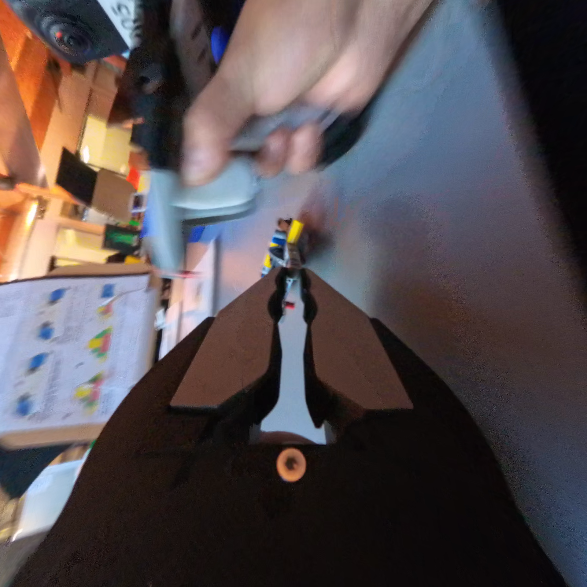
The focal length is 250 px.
(1) How far do you reckon the point at (18, 164) is from the point at (511, 37) in m? Return JSON.
Solution: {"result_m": 7.583}
(2) Work out how far the point at (27, 126) is from the camera's viewpoint. Measure in m. Return JSON.
Solution: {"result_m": 4.131}
(3) the depth at the point at (511, 37) in m? Return JSON.
Solution: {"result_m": 0.099}
(4) i need the depth for the point at (570, 134)
Measure in m. Return JSON.
Solution: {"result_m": 0.081}
(5) Which is farther from the spot the photo was taken from, the point at (148, 312) or the point at (56, 248)? Return JSON.
Solution: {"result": "point at (56, 248)"}
